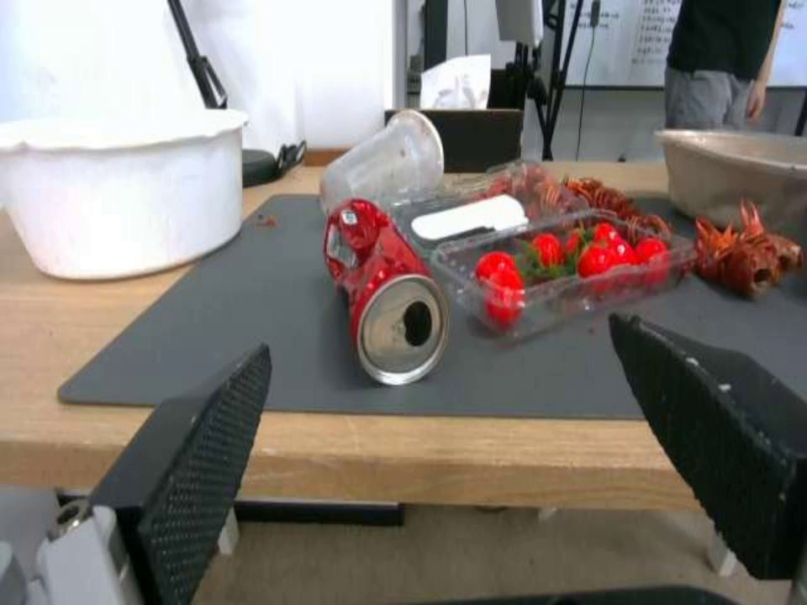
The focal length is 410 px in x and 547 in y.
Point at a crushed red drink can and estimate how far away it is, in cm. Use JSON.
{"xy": [396, 303], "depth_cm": 22.3}
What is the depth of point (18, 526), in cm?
99.0
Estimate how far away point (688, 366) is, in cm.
8.7
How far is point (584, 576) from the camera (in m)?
1.028
